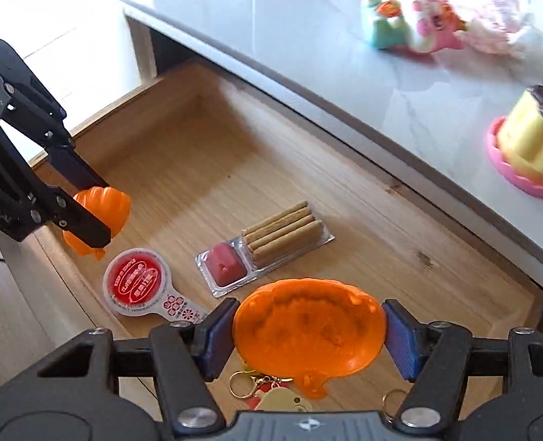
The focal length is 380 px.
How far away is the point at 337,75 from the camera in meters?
0.21

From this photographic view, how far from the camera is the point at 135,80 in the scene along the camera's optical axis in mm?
376

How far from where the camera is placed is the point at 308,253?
0.34 m

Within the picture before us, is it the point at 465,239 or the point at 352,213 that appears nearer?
the point at 465,239

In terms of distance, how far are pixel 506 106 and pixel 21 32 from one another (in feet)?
5.05

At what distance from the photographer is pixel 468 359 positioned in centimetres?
7.5

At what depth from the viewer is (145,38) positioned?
336 millimetres

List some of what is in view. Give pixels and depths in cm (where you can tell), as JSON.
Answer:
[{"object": "pudding toy", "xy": [540, 139], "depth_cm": 14.9}, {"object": "grey counter", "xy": [320, 22], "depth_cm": 24.9}, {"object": "red-lidded cup", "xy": [136, 283], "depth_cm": 30.4}, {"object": "pastel squishy toy", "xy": [411, 22], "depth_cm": 20.6}, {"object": "clear snack pack", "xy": [266, 248]}]

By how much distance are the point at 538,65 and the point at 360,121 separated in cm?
20.2

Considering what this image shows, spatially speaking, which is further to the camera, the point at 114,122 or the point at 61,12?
the point at 61,12

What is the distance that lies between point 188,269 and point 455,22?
292 millimetres

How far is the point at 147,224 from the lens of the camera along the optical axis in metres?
0.35

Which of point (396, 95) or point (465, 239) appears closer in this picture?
point (396, 95)

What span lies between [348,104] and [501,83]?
0.13 metres

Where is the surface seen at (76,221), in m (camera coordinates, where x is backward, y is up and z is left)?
(-0.206, -0.001, 0.118)

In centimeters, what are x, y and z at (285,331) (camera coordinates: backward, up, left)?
(-11.7, -3.5, -0.4)

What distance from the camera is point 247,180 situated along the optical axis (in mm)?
383

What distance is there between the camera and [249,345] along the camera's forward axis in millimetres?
117
